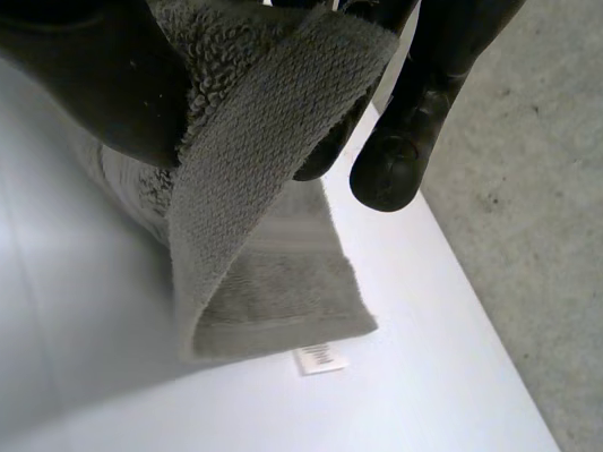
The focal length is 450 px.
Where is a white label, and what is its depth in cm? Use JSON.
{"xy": [319, 358], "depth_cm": 33.2}
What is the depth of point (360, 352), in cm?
36.7
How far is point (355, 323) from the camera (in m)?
0.378
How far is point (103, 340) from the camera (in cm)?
22.6
